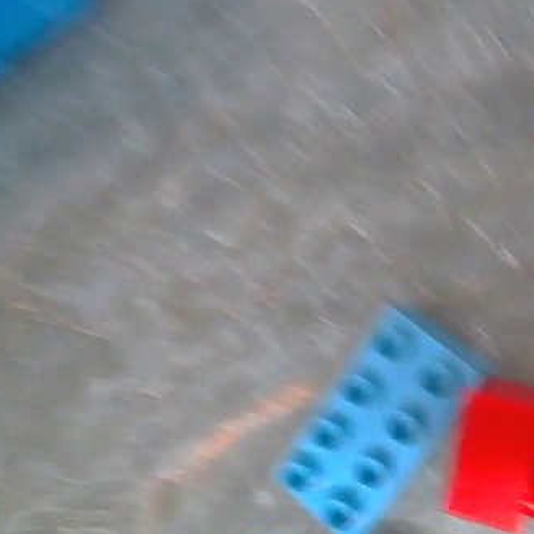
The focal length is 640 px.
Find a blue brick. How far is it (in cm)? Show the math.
Location: (382, 417)
Edge pixels: (315, 515), (442, 331)
Size in pixels = √((442 - 315)² + (515 - 331)²) = 224 px
Real size ≈ 6.5 cm
Distance from the camera = focal length × real size / size in pixels = 640 × 6.5 / 224 = 18.6 cm
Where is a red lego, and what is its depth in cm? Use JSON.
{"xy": [513, 423], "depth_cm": 15.4}
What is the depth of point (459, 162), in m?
0.186
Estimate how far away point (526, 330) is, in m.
0.180
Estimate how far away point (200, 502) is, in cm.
22.6
